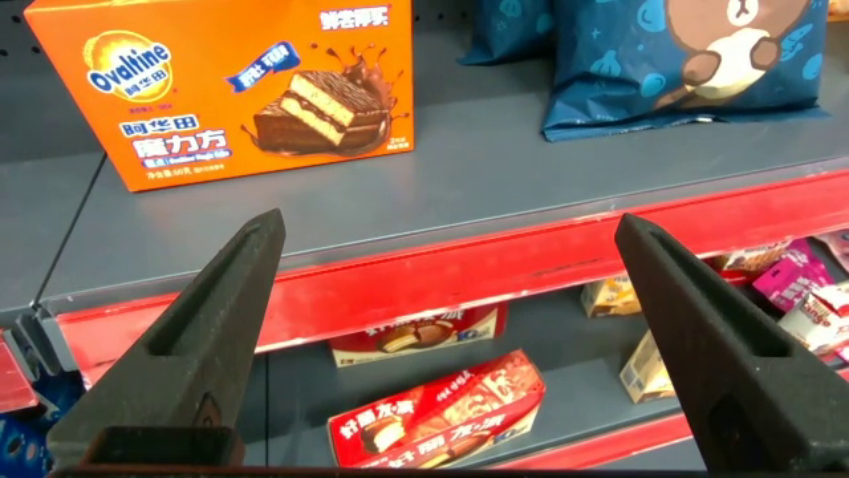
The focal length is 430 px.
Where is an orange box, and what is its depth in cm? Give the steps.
Position in the image: (226, 93)
Opposite edges: (72, 96), (413, 96)
Apparent span = 413 - 72 = 341 px
Real span ≈ 18.2 cm
Depth = focal length · real span / apparent span = 430 · 18.2 / 341 = 23.0 cm
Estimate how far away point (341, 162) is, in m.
0.28
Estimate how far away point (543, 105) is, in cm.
34.1
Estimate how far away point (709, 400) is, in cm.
8.3
